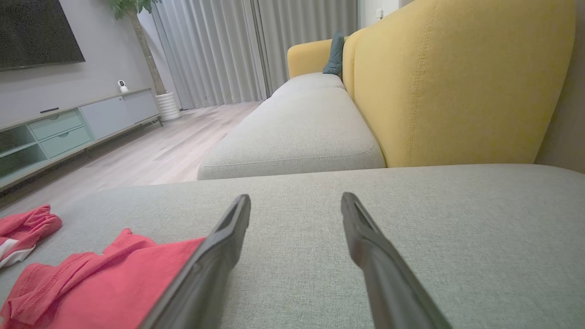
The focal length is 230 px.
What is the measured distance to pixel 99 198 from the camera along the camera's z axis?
0.51m

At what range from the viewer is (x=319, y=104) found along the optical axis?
3.332 ft

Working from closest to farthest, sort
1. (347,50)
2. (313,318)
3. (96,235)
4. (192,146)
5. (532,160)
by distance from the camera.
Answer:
(313,318) → (96,235) → (532,160) → (347,50) → (192,146)

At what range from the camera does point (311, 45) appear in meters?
2.54

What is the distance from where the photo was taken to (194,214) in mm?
361

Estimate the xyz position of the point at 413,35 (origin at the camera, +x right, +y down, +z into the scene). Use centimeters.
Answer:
(24.6, -30.0, 44.6)

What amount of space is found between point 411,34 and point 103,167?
2.35 meters

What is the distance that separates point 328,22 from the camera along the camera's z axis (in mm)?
3147

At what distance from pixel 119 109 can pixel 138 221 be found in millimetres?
2707

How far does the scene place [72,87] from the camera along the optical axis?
7.284 feet

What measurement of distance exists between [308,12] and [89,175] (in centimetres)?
329.5

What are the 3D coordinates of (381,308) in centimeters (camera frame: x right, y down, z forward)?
(2.6, 3.6, 6.4)

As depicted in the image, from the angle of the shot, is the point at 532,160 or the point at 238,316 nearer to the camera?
the point at 238,316

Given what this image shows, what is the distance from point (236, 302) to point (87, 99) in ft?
10.63

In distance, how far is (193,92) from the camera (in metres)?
3.87

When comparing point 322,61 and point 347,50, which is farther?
point 322,61

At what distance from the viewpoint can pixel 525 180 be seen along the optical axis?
0.33 m

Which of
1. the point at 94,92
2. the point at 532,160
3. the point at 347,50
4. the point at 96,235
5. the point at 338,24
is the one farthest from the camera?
the point at 338,24

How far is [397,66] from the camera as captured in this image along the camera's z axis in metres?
0.51

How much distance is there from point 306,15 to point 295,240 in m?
3.78

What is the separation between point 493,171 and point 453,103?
0.16 m

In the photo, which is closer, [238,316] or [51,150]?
[238,316]

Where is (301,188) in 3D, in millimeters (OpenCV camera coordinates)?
(15, 10, 387)
